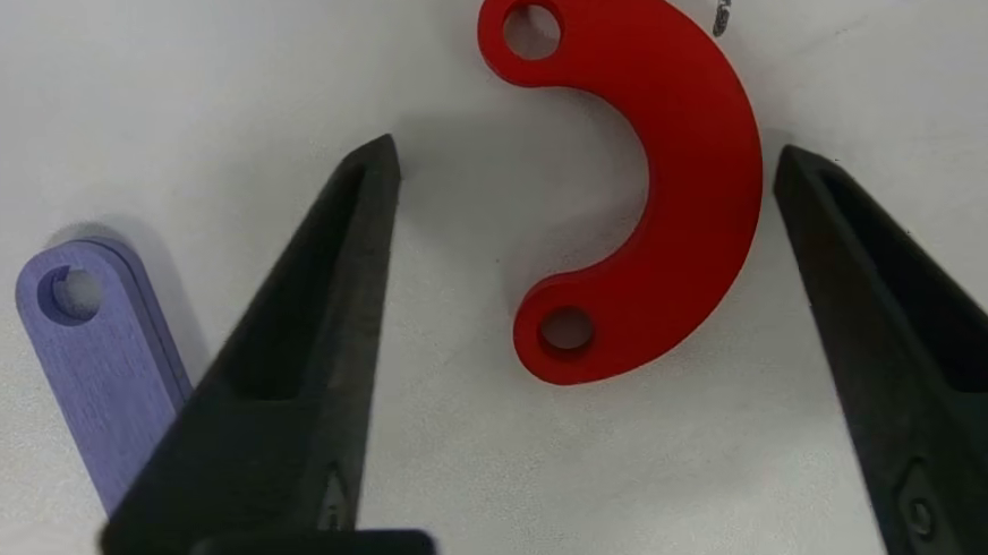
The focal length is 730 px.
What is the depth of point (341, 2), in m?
0.114
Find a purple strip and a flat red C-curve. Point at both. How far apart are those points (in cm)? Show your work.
Purple strip: pixel (103, 364), depth ≈ 11.9 cm
Flat red C-curve: pixel (682, 172), depth ≈ 12.0 cm
Difference in the image plane ≈ 10.0 cm
Depth difference = 12.0 − 11.9 = 0.1 cm
Straight-line distance = √(difference in the image plane² + depth difference²) = √(10.0² + 0.1²) = 10.0 cm
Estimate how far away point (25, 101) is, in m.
0.116
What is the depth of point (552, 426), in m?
0.131
